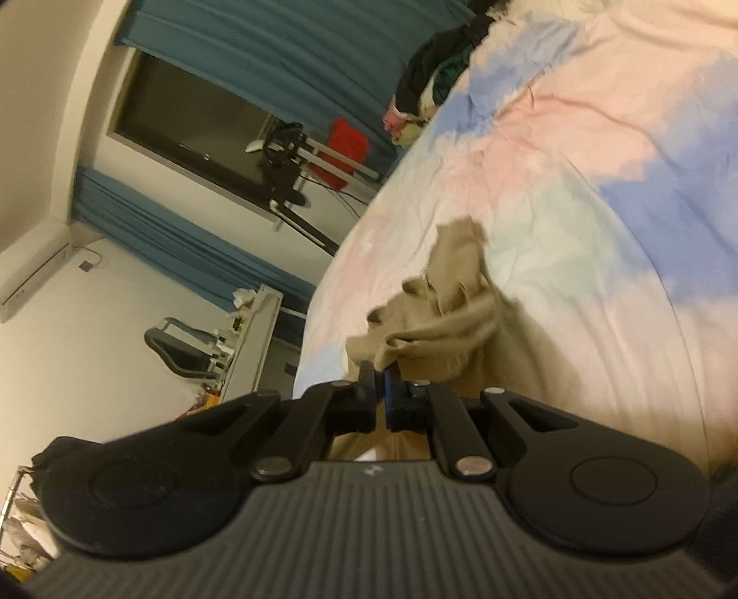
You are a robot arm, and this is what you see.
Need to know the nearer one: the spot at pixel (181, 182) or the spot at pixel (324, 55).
The spot at pixel (324, 55)
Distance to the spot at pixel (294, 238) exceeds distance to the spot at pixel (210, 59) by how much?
3 ft
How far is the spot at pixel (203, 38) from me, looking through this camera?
4 ft
